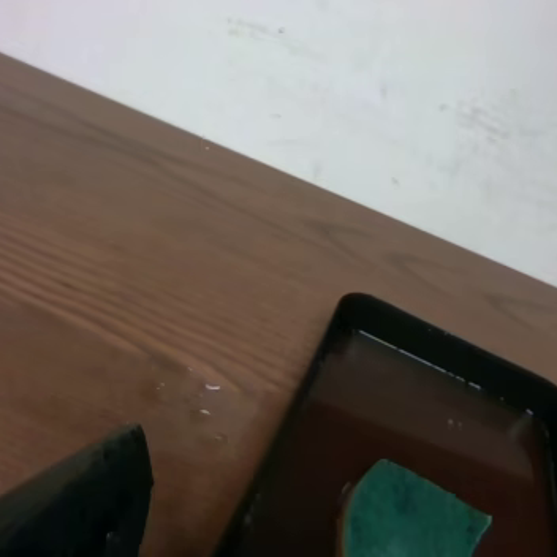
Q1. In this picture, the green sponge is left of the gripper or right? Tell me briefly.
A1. Right, that's it.

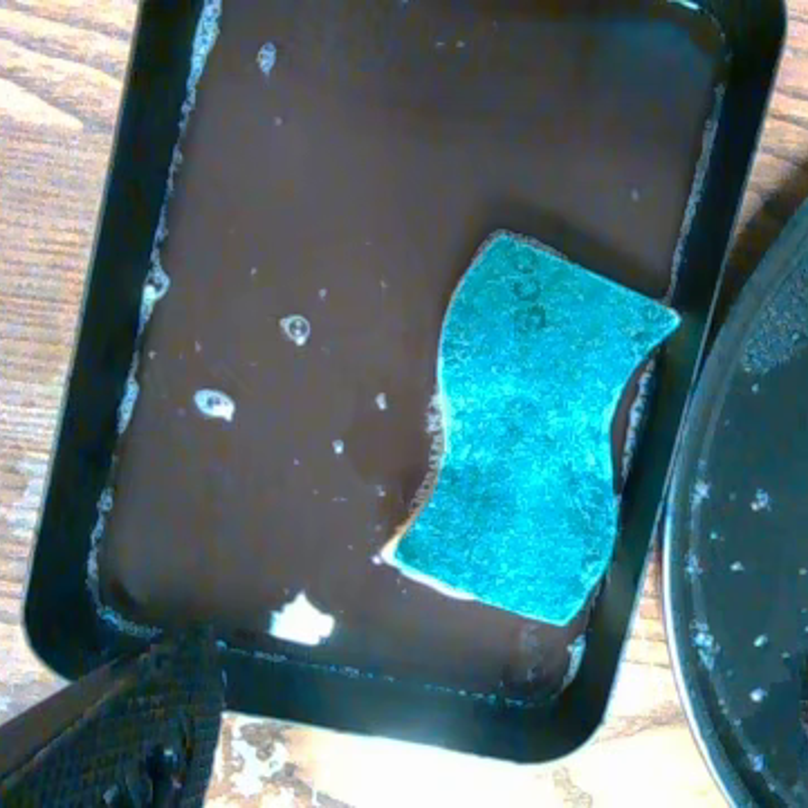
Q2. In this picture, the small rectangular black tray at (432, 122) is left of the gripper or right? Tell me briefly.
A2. Left, that's it.

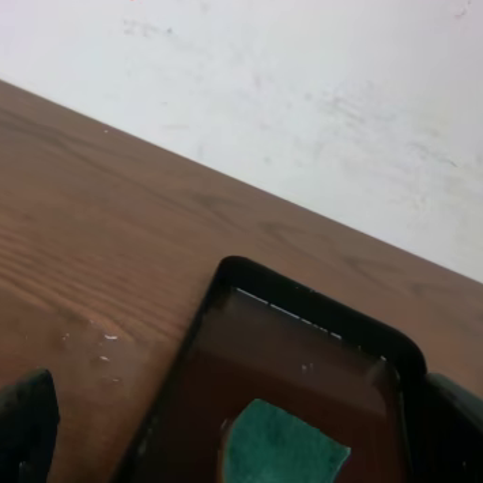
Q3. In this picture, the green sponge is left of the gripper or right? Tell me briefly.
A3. Right, that's it.

